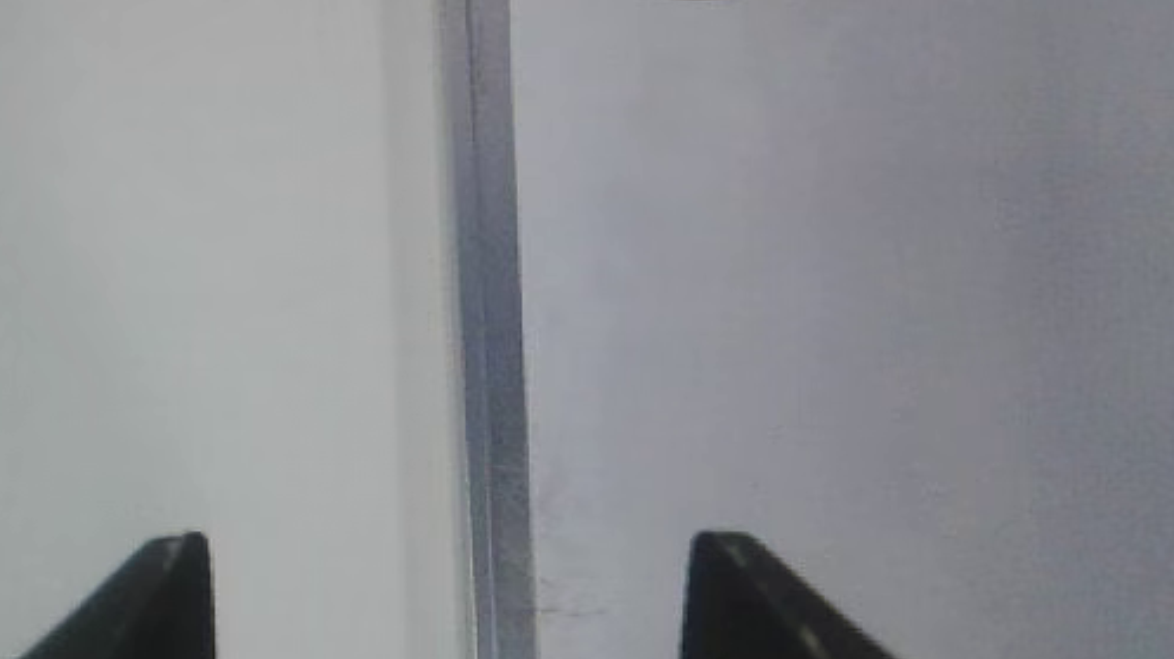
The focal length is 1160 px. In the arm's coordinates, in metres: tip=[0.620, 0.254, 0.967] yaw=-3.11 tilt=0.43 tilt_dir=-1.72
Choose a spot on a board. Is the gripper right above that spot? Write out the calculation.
Board: pixel (27, 253)
Going straight down, the gripper lands at: (381, 470)
Error right in the picture ≈ -0.089 m
Error up in the picture ≈ 0.055 m
Picture right, in the arm's axes = (cos(yaw), sin(yaw)) = (cos(-3.11), sin(-3.11)) = (-1.000, -0.032)
Picture up, in the arm's axes = (-sin(yaw), cos(yaw)) = (0.032, -1.000)
Move = error right × picture right + error up × picture up = -0.089 × (-1.000, -0.032) + 0.055 × (0.032, -1.000) = (0.091, -0.052) m
Target = tip + move = (0.620, 0.254) + (0.091, -0.052) = (0.711, 0.202) m
Distance to move = √(0.091² + (-0.052)²) = 0.105 m
Lined up (within 0.02 m)? 0.105 ≥ 0.02, so no
